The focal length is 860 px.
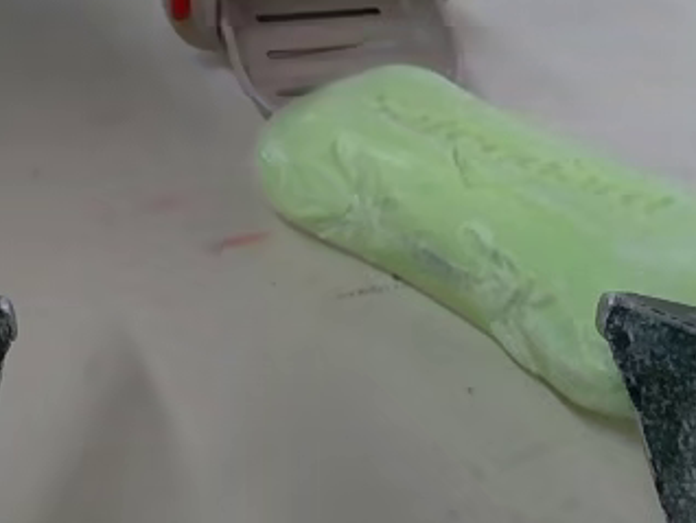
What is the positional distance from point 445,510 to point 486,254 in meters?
0.042

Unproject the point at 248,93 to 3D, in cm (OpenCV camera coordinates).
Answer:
(-2.3, -3.9, 19.7)

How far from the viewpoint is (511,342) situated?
0.144m

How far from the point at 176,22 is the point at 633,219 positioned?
11.4 cm

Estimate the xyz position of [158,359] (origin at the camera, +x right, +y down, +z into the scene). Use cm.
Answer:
(-3.1, 1.6, 13.5)

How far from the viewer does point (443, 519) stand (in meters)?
0.122

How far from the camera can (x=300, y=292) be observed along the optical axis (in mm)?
156

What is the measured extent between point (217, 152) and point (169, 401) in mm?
78

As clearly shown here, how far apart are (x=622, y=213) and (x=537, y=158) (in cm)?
1.7

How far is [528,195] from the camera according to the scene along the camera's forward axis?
14.5 cm

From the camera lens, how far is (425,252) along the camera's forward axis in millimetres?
149

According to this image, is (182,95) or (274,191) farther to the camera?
(182,95)

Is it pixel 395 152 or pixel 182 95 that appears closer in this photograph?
pixel 395 152

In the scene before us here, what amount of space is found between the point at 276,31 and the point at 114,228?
0.218ft

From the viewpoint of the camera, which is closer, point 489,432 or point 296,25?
point 489,432

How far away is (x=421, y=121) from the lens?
0.156 meters

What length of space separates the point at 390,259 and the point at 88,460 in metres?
0.065

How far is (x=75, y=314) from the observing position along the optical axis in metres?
0.139

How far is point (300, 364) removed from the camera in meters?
0.141

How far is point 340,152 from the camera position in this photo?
0.497 feet

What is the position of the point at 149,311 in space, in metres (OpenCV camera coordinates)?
(-0.034, 0.009, 0.143)
